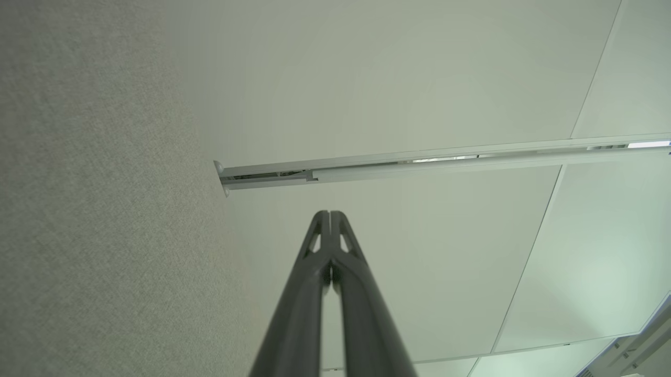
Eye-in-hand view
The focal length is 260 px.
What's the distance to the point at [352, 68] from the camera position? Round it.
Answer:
about 25 inches
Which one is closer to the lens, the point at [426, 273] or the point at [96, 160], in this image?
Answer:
the point at [96, 160]
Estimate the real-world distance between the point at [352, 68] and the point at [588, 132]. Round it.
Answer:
about 30 inches
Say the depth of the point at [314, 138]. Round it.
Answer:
about 28 inches
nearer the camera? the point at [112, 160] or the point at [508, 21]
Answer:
the point at [112, 160]
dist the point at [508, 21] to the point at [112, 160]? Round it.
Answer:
about 32 inches
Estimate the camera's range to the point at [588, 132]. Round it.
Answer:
about 30 inches
